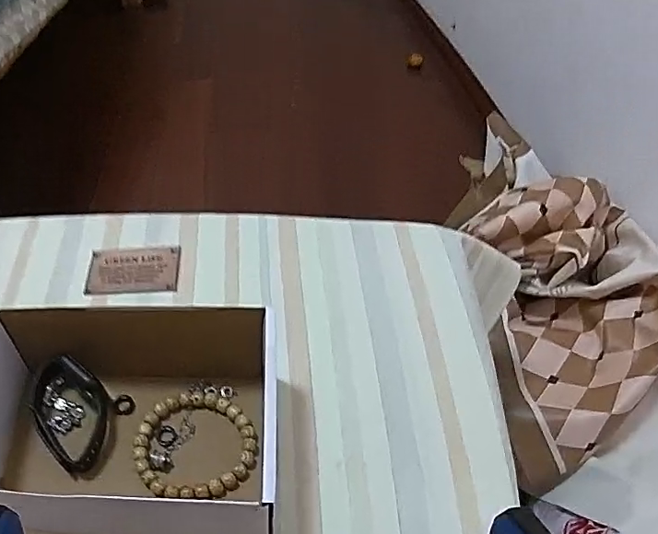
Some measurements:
Operator: i need the depth for pixel 52,493
(A) 24.0 in (B) 101.7 in (C) 49.4 in (D) 11.6 in
Robot: (D) 11.6 in
Operator: If I'm looking through this camera, how far away is pixel 598,401?
(A) 54.3 in (B) 25.9 in (C) 114.1 in (D) 239.4 in
Robot: (B) 25.9 in
Operator: How long would a straight line from pixel 424,63 to pixel 448,287 be?
(A) 59.5 in (B) 144.6 in (C) 92.8 in
Robot: (A) 59.5 in
Operator: camera to pixel 43,46 distance pls
(A) 70.9 in (B) 116.6 in
Robot: (A) 70.9 in
Operator: How far do you reckon pixel 598,401 is from pixel 568,141?
(A) 111.5 in (B) 236.7 in (C) 52.5 in (D) 24.7 in
Robot: (D) 24.7 in
Operator: Say how far pixel 43,46 is from pixel 645,218.
(A) 146.0 in (B) 77.3 in (C) 275.8 in
Robot: (B) 77.3 in
Operator: Under 30 in from the camera, pixel 424,63?
(A) Yes (B) No
Robot: (B) No
